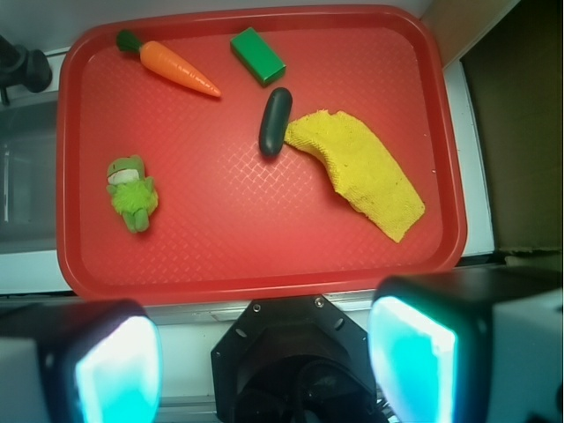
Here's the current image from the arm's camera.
how far is it the spot at pixel (320, 14) to the spot at pixel (353, 255)
Report lengths in centimetres.
roughly 25 centimetres
In this image, is the spot at pixel (486, 201) over 70 centimetres away from the camera? Write 1 for yes and 0 for no.
0
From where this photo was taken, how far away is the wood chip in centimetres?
can't see any wood chip
Locate the dark green toy cucumber with one point.
(275, 121)
Find the green plush toy. Give the pixel, then the depth in centimetres.
(132, 192), 26 centimetres
Find the carrot. Give the pixel, then the depth in centimetres.
(176, 65), 29 centimetres
